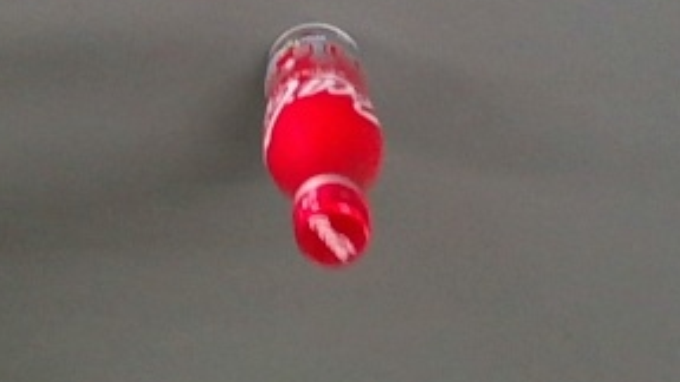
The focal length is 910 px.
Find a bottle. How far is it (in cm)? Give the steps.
Position in the image: (322, 133)
Edges: (263, 145), (381, 145)
Apparent span = 381 − 263 = 118 px
Physical span ≈ 4.7 cm
Distance from the camera = focal length × physical span / apparent span = 910 × 4.7 / 118 = 36.2 cm
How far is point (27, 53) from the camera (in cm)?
47.7
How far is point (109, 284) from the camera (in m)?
0.53
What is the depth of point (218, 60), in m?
0.48
